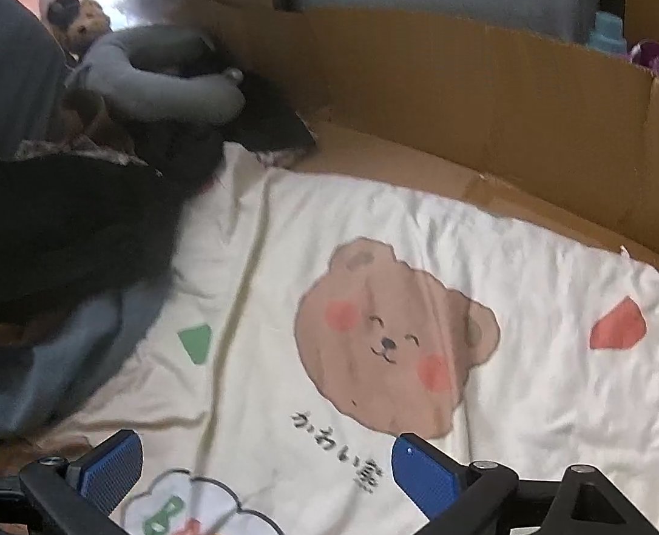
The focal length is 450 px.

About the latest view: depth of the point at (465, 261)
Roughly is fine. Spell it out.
nineteen inches
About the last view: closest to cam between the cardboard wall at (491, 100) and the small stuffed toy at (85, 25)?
the cardboard wall
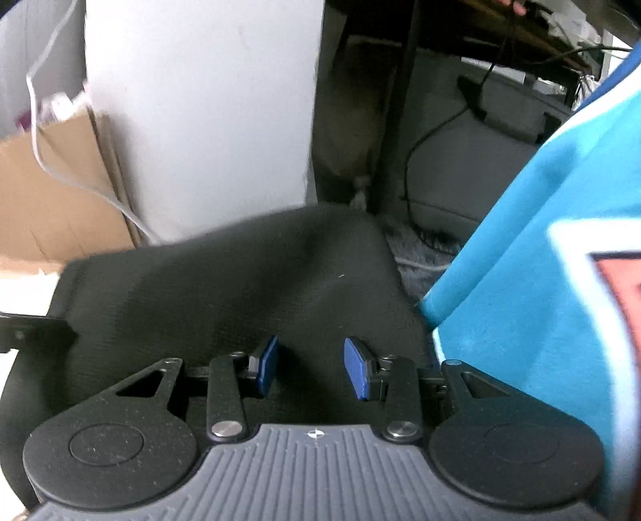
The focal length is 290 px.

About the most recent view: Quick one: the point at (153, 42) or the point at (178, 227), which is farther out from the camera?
the point at (178, 227)
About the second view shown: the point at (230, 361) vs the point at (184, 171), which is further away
the point at (184, 171)
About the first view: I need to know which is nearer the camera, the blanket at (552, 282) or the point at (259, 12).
the blanket at (552, 282)
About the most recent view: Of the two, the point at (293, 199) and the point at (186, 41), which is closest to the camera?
the point at (186, 41)
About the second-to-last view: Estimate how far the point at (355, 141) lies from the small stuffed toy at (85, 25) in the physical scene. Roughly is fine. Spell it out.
twenty-one inches
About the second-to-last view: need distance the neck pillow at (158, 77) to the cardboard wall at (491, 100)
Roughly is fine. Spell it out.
eighteen inches
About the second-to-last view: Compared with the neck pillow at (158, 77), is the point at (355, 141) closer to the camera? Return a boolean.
false
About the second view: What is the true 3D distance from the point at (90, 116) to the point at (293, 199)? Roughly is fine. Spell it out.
ten inches
